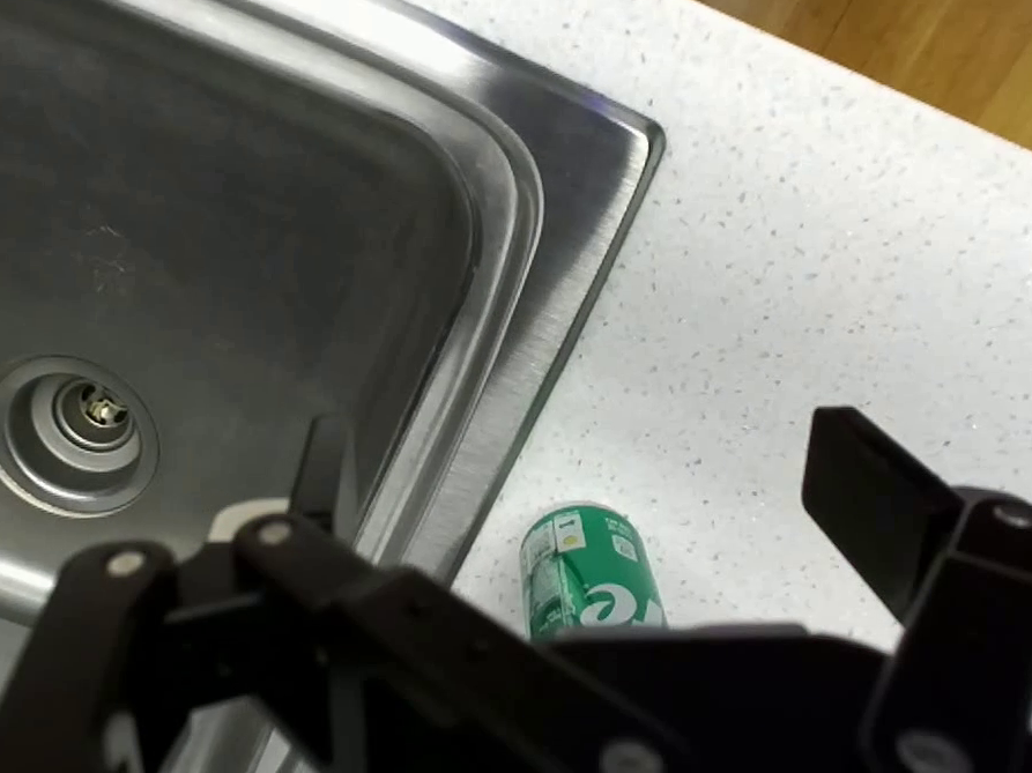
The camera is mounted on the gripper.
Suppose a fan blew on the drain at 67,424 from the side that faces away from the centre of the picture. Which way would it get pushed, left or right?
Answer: right
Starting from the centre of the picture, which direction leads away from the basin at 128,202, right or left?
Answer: right
